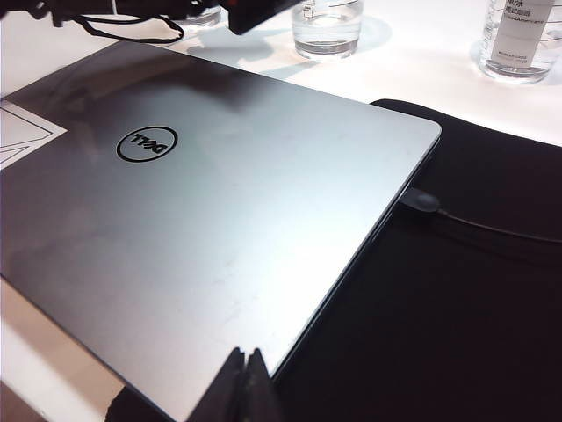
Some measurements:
* **distance from the black mat at column 456, row 290 to pixel column 208, row 340:** 12 centimetres
* **camera depth of pixel column 208, row 340:** 17 centimetres
* **Distance (pixel column 31, row 254, pixel column 327, row 306):** 15 centimetres
